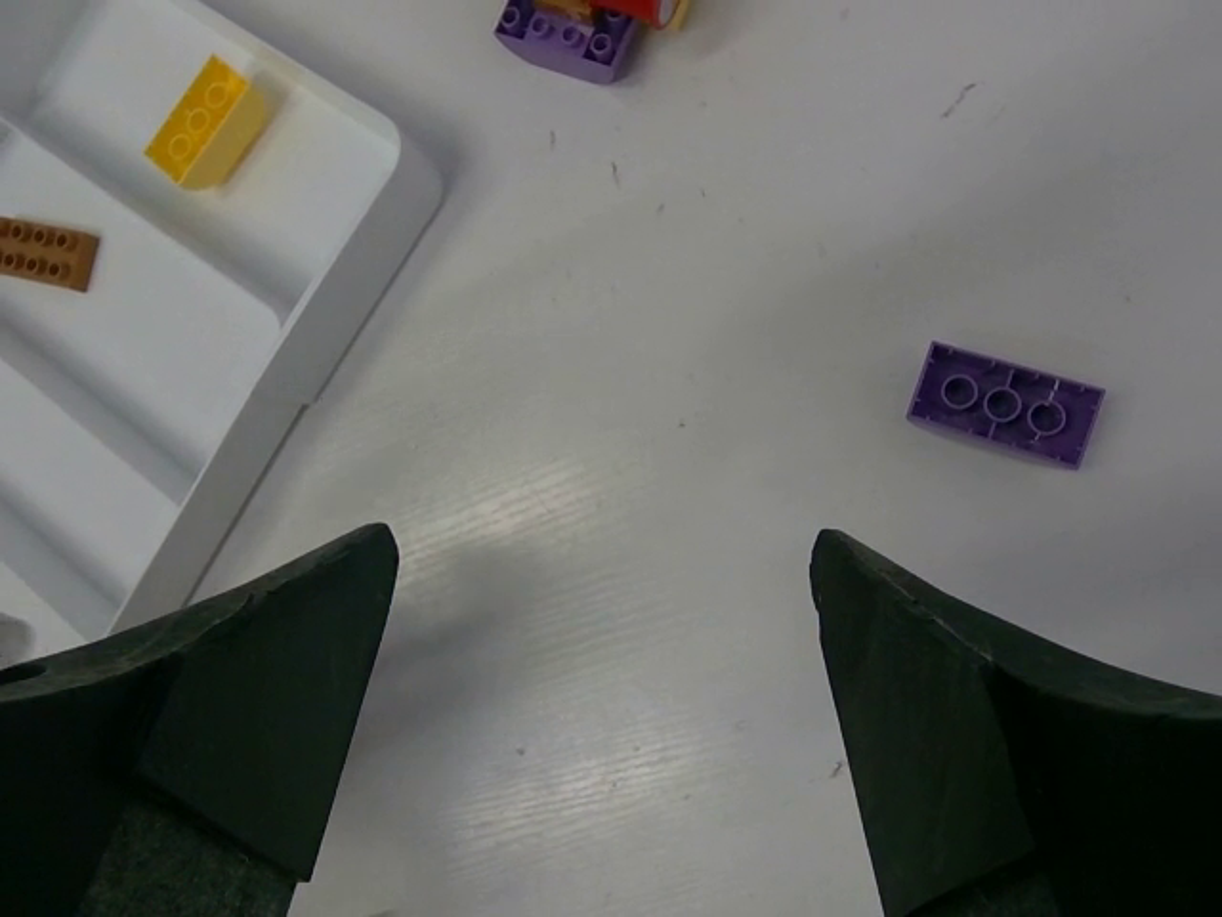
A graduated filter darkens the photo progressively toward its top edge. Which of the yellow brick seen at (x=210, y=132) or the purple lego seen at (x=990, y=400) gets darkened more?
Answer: The yellow brick
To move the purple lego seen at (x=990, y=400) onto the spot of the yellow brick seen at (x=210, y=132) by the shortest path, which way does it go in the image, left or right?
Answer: Left
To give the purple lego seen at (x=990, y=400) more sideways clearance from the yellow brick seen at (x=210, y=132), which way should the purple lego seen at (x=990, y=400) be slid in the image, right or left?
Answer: Right
